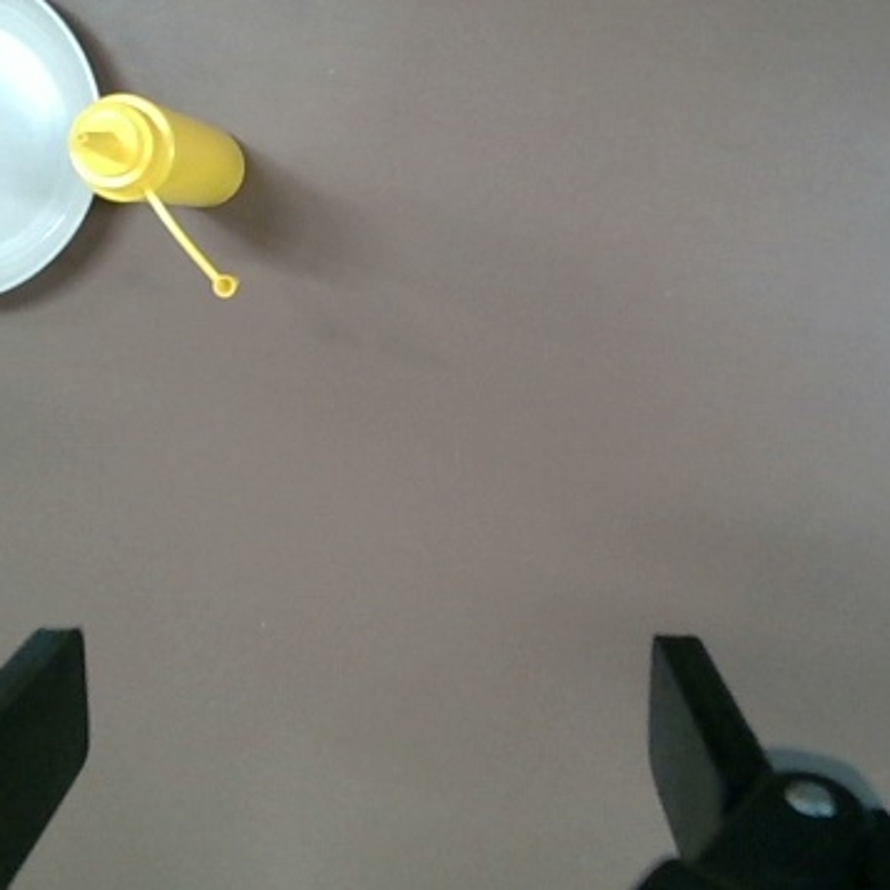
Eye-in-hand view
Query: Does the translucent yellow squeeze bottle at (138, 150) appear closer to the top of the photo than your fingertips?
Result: Yes
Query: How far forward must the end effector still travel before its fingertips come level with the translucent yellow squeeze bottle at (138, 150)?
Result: Approx. 27.1 centimeters
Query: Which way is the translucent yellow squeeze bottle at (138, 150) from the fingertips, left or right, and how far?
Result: Left: 11.8 centimeters
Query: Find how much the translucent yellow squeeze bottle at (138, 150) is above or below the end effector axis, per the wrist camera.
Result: Up: 9.7 centimeters
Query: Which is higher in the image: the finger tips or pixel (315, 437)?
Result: Pixel (315, 437)
